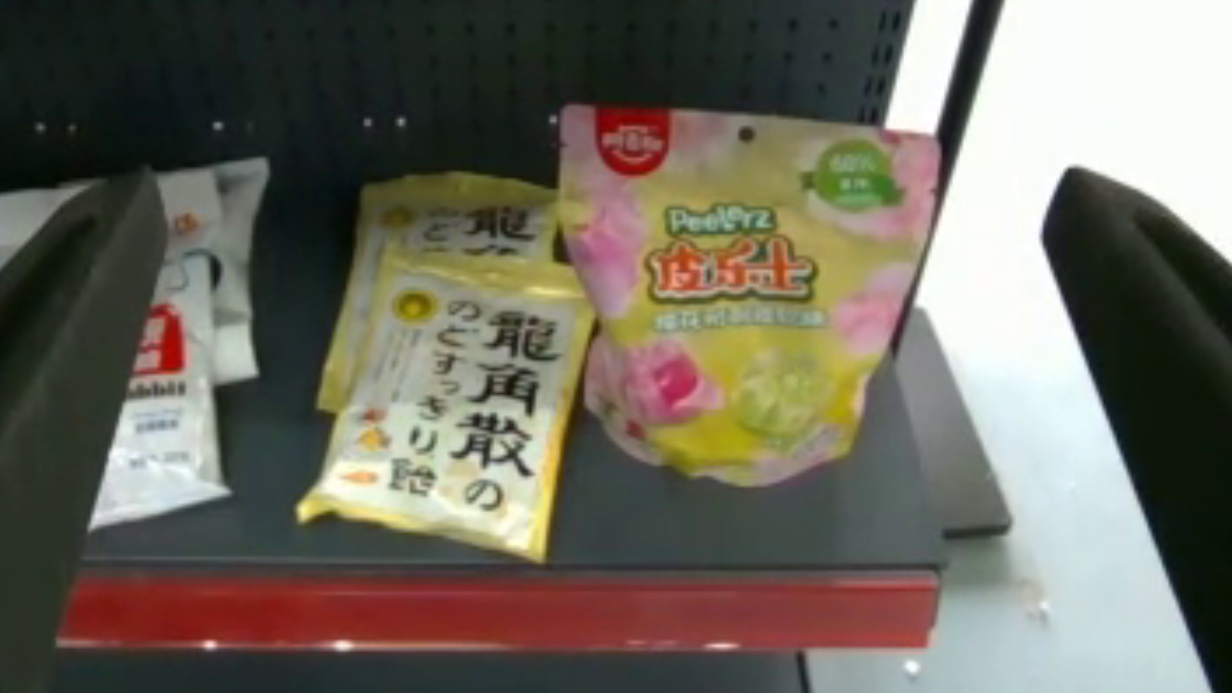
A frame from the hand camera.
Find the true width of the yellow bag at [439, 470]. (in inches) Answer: From the image, the width of the yellow bag at [439, 470] is estimated at 4.8 in.
